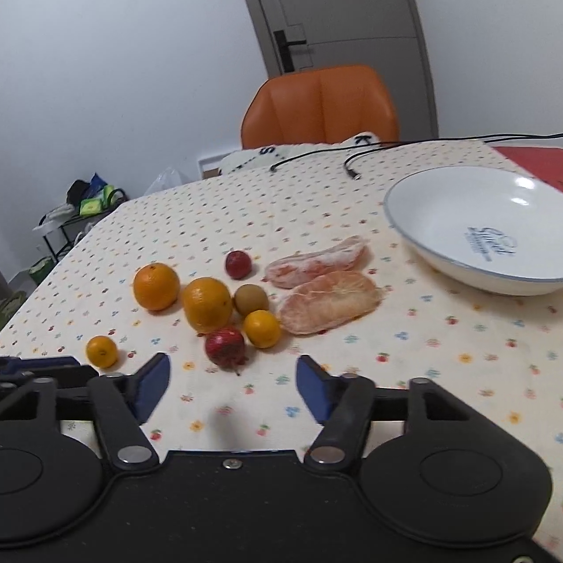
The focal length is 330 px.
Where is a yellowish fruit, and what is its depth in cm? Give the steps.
Position in the image: (206, 299)
Edges: (184, 312), (230, 296)
Apparent span = sqrt((230 - 184)**2 + (312 - 296)**2) = 49 px
Real span ~ 3.4 cm
Distance = focal length * real span / apparent span = 330 * 3.4 / 49 = 22.9 cm
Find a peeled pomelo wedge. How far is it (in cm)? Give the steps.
Position in the image: (336, 297)
Edges: (318, 277), (339, 325)
Apparent span = sqrt((339 - 318)**2 + (325 - 277)**2) = 52 px
Real span ~ 3.6 cm
Distance = focal length * real span / apparent span = 330 * 3.6 / 52 = 22.8 cm
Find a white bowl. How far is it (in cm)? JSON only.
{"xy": [495, 229], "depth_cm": 22.9}
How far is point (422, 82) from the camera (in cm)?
130.5
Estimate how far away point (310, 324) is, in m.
0.209
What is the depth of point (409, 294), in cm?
21.2
